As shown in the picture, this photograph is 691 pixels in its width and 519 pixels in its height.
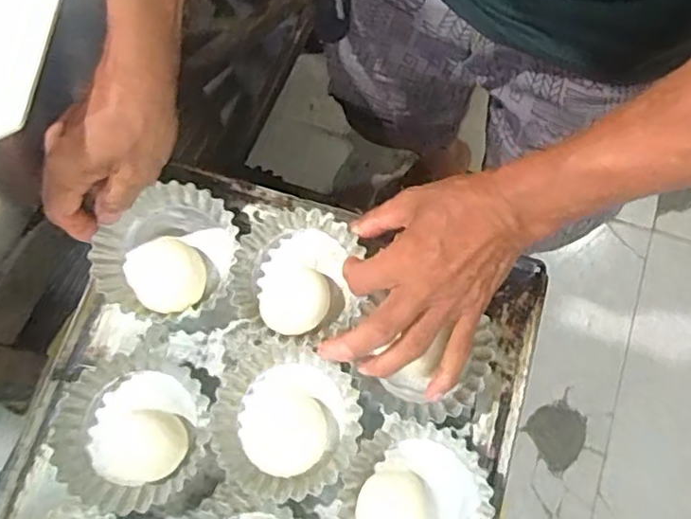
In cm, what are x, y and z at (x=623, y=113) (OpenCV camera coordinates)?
(16.3, -8.6, 34.5)

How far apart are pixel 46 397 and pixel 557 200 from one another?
37.7 cm

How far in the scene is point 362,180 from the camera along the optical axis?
1.21m

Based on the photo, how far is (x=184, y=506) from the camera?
1.539 ft

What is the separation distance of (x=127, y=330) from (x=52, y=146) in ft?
0.48

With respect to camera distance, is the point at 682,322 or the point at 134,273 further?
the point at 682,322

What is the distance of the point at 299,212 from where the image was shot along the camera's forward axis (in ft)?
1.55

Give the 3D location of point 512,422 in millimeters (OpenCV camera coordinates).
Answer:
(120, 116, 447)

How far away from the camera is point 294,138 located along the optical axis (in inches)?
47.87

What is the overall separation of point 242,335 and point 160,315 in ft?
0.20

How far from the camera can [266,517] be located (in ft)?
1.50

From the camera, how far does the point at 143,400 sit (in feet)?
1.56

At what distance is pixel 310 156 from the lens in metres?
1.21

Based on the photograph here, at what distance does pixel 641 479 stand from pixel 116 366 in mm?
928

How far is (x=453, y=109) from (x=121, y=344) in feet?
1.54

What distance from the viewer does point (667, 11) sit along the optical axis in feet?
1.32

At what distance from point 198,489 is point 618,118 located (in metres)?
0.38

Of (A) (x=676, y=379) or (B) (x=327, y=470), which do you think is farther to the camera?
(A) (x=676, y=379)

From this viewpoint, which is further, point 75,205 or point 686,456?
point 686,456

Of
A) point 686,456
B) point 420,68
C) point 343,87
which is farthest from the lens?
point 686,456

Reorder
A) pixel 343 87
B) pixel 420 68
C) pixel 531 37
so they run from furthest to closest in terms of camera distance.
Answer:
pixel 343 87 > pixel 420 68 > pixel 531 37

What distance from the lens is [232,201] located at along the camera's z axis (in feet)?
1.63

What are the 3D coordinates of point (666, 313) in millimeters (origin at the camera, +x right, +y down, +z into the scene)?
(590, 98, 1103)
